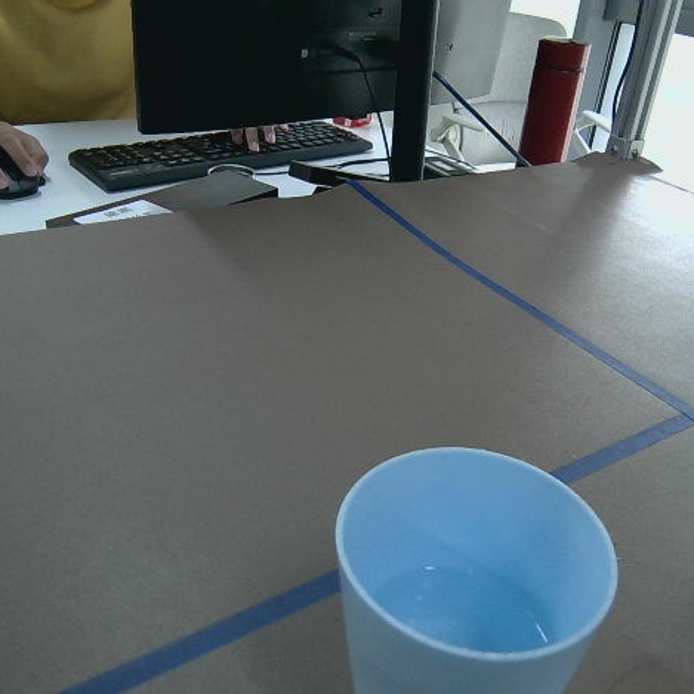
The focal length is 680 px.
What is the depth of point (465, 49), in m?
0.88
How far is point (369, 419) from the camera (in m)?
0.37
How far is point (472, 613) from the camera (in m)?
0.23
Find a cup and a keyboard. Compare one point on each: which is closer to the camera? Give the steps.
Cup: pixel (478, 566), depth ≈ 23.5 cm
Keyboard: pixel (127, 166), depth ≈ 89.5 cm
Comparison: 23.5 < 89.5
Answer: cup
